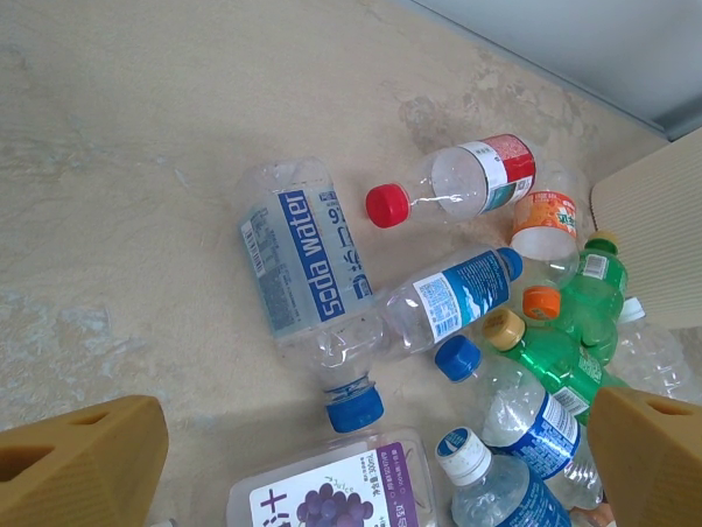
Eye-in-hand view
The end effector points straight at the grape-label bottle at (338, 492) after shifting 1.7 cm to the left and 14.7 cm down.
The approach-axis offset between the TCP and the grape-label bottle at (338, 492) is 8.5 cm.
